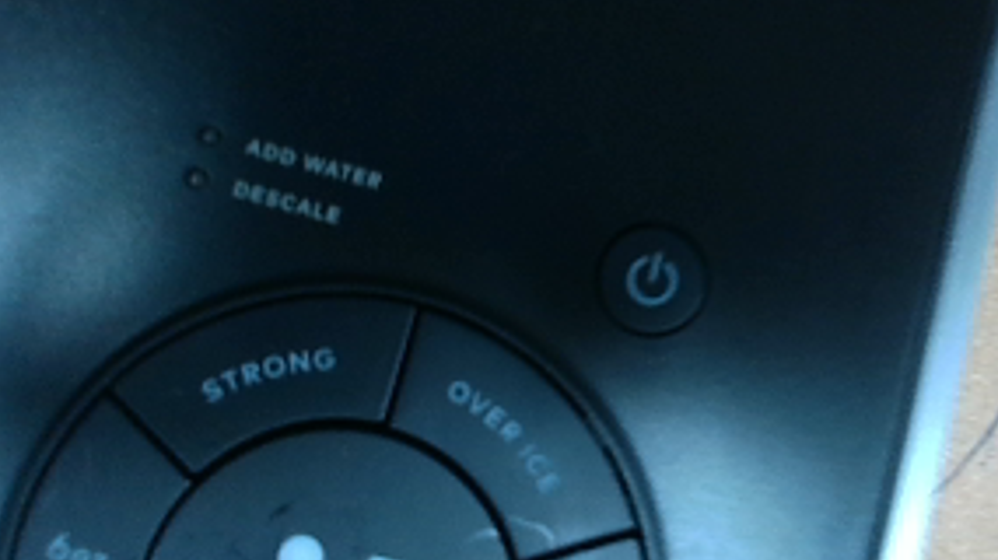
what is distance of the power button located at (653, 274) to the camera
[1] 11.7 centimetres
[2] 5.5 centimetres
[1] 11.7 centimetres
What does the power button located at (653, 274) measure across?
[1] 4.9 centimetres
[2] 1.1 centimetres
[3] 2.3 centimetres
[2] 1.1 centimetres
